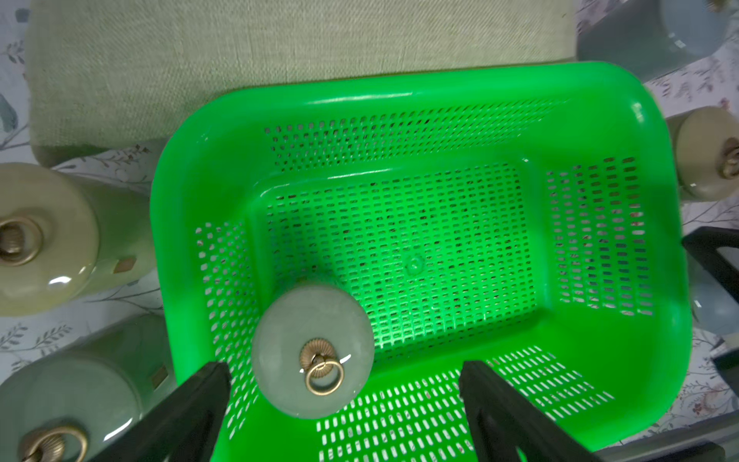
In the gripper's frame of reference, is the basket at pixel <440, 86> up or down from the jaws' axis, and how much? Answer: The TCP, moving up or down in the gripper frame to center on the basket at pixel <440, 86>, needs to go 9.0 cm up.
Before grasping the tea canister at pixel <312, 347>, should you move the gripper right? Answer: no
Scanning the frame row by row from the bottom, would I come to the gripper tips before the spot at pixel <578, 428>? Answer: No.
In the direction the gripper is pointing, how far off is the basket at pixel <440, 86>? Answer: 13.3 cm.
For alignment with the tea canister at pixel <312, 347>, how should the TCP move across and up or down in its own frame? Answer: It's 2.4 cm left and 4.4 cm down in the gripper's frame.
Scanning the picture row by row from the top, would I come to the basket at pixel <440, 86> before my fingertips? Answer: Yes.
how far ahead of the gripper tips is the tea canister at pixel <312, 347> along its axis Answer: 4.8 cm forward.
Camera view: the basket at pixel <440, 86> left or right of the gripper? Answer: Easy: right.
